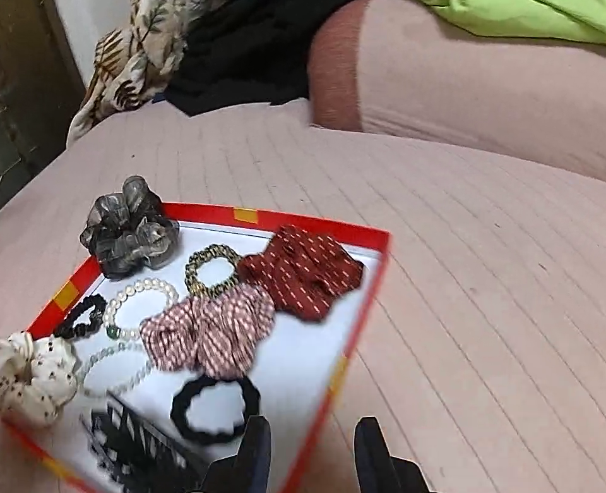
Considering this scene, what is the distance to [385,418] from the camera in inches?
8.49

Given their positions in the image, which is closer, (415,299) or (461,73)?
(415,299)

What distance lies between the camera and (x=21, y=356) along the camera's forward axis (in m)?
0.228

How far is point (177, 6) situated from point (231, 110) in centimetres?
29.7

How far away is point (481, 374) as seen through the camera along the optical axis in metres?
0.229

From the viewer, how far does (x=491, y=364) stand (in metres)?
0.234

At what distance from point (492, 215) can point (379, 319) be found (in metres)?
0.179

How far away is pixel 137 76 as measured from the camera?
2.375 feet

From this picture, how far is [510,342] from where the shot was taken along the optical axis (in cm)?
24.4

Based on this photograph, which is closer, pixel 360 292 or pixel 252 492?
pixel 252 492

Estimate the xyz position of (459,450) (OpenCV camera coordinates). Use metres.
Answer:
(0.093, 0.116, 0.191)

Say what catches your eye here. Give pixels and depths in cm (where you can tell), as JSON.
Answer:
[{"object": "grey scrunchie", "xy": [130, 236], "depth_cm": 32.0}, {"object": "red-rimmed tray", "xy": [367, 296], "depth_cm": 28.1}, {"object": "cream scrunchie", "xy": [29, 378], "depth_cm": 23.1}, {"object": "black hair tie", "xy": [216, 409]}, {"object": "dark red scrunchie", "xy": [301, 270], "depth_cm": 28.9}, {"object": "pink checked scrunchie", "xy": [209, 334], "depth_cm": 23.1}]

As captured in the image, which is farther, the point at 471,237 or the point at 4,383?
the point at 471,237

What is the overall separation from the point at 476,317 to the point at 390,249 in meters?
0.098

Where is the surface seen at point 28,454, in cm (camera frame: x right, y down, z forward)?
(-21.4, 14.4, 20.9)

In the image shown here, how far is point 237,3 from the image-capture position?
24.90 inches

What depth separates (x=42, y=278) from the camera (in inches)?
15.07

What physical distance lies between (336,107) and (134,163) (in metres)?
0.321
